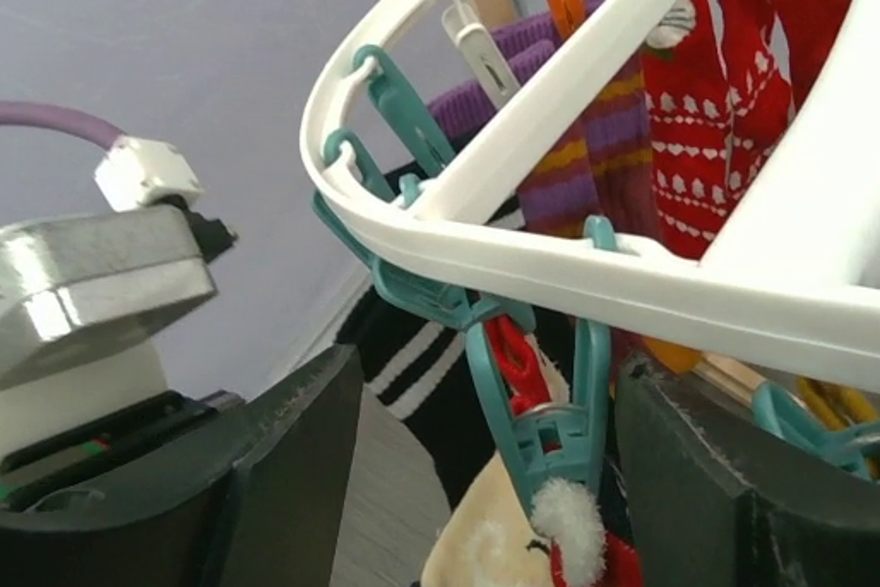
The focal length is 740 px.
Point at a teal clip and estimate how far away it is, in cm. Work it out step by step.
Location: (552, 437)
Edges: (487, 420), (606, 414)
Apparent span = sqrt((606 - 487)^2 + (420 - 414)^2) = 119 px
True span: about 2.5 cm
Distance from the camera = focal length * true span / apparent span = 740 * 2.5 / 119 = 15.5 cm
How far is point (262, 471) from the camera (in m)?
0.09
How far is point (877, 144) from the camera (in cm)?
14.2
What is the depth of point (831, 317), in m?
0.11
